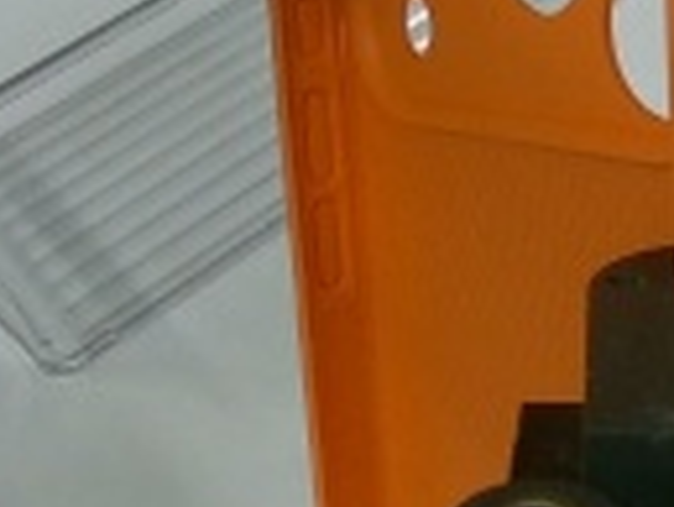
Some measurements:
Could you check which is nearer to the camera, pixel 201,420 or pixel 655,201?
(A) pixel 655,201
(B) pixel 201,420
(A) pixel 655,201
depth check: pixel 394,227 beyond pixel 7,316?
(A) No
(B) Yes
(A) No
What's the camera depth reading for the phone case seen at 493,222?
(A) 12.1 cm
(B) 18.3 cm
(A) 12.1 cm
